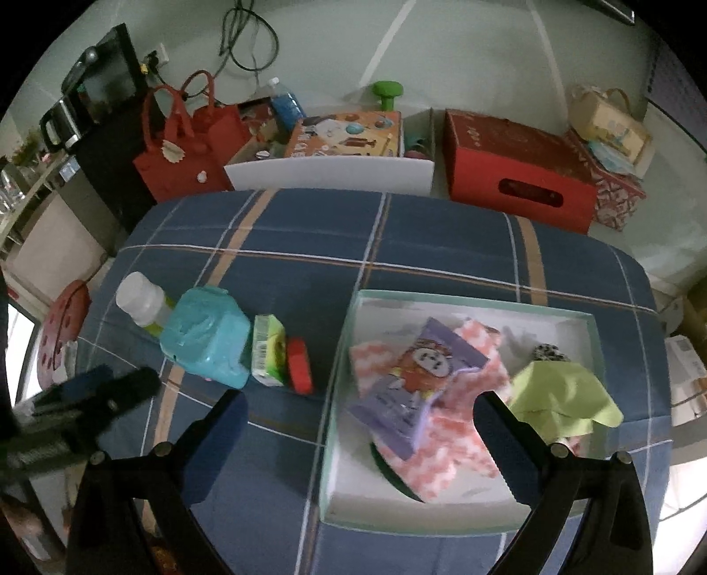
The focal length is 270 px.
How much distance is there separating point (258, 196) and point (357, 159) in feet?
0.62

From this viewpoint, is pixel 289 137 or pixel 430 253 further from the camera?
pixel 289 137

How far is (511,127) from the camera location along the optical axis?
462 mm

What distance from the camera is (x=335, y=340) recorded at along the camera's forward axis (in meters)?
0.29

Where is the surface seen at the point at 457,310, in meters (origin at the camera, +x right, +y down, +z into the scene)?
(0.108, -0.002, 0.283)

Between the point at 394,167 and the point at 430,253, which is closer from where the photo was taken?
the point at 430,253

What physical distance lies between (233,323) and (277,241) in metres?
0.18

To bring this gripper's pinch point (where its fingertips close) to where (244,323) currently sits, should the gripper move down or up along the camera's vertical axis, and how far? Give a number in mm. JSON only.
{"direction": "up", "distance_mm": 25}

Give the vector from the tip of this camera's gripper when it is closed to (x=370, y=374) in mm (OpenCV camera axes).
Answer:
(9, 17, 98)

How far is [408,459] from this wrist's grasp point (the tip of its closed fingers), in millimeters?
101

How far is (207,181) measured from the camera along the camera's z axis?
501 mm

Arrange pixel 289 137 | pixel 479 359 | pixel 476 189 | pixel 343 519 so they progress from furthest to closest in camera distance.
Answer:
pixel 289 137, pixel 476 189, pixel 343 519, pixel 479 359

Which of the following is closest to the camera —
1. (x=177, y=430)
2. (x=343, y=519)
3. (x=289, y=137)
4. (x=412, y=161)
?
(x=343, y=519)

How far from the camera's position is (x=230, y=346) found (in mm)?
236

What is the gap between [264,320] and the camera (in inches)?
10.32

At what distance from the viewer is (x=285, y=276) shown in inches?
13.47

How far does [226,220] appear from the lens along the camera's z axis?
41.3 centimetres

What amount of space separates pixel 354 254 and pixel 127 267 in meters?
0.46

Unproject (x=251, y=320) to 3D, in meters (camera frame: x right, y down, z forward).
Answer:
(-0.131, 0.010, 0.316)

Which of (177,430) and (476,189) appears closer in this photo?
(177,430)

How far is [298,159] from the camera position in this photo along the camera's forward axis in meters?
0.42

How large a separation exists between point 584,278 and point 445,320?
9.91 inches

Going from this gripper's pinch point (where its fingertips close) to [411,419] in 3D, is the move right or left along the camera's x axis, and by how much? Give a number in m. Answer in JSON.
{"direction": "right", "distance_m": 0.036}

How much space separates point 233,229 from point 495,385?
16.68 inches

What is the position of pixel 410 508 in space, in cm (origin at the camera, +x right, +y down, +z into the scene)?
(4.9, 18.5, 20.4)

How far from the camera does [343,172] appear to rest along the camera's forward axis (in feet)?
1.42

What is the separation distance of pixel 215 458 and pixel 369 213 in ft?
1.23
